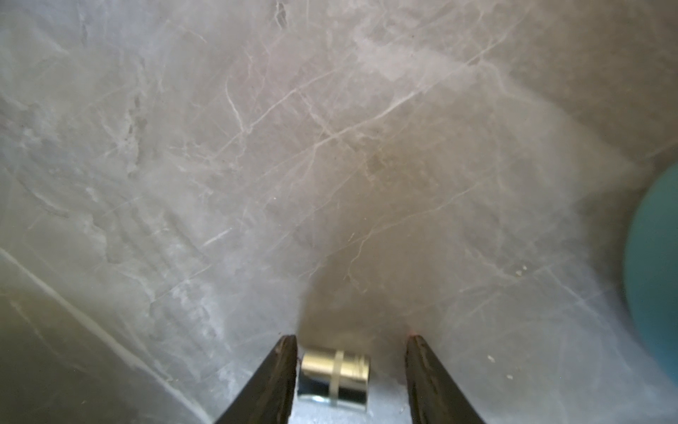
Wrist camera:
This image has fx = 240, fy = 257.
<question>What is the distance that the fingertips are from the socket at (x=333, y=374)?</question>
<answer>About 0.9 centimeters.</answer>
